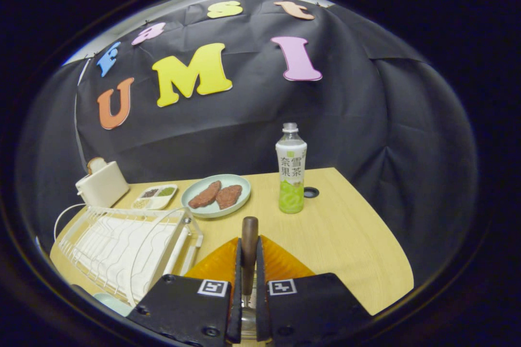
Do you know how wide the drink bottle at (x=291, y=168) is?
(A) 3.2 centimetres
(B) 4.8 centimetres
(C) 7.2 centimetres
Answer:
B
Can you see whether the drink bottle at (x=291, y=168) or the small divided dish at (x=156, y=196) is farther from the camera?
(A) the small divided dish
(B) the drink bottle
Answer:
A
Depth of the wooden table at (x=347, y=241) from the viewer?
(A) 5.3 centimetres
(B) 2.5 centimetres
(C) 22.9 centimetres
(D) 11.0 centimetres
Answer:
C
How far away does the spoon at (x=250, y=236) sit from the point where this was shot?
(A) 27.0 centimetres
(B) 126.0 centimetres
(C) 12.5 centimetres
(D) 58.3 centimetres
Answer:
C
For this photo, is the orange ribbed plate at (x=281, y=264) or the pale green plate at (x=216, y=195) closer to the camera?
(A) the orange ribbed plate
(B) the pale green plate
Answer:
A
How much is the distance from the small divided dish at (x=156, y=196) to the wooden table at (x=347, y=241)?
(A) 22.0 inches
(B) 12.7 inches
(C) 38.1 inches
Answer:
A
